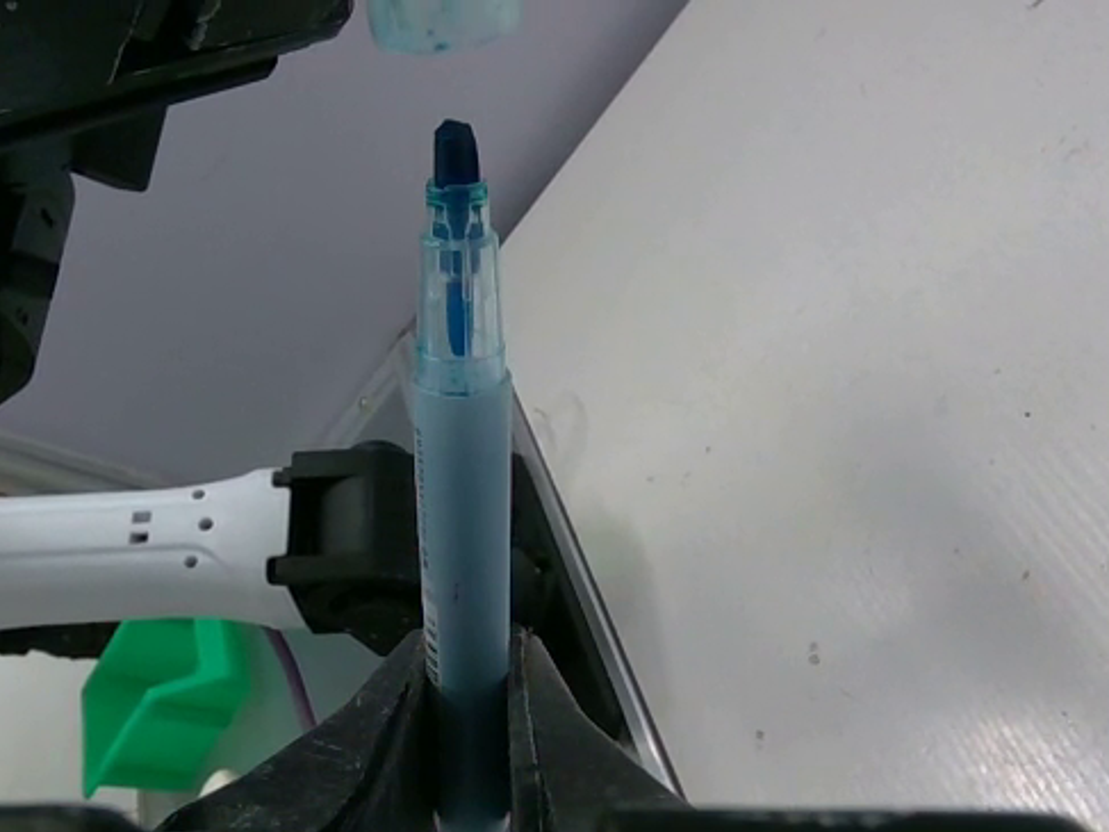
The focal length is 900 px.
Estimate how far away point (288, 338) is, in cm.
67.6
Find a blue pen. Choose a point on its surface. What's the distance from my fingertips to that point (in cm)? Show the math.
Where the fingertips would meet: pixel (473, 654), depth ≈ 14.9 cm
Blue pen: pixel (458, 381), depth ≈ 9.3 cm
Forward = object depth - fingertip depth = 9.3 - 14.9 = -5.6 cm
Right of the fingertips ≈ 0.0 cm
Down from the fingertips ≈ -3.5 cm
Total distance = √(forward² + right² + down²) = √((-5.6)² + 0.0² + (-3.5)²) = 6.6 cm
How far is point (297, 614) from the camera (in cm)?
40.3
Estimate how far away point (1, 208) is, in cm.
22.2
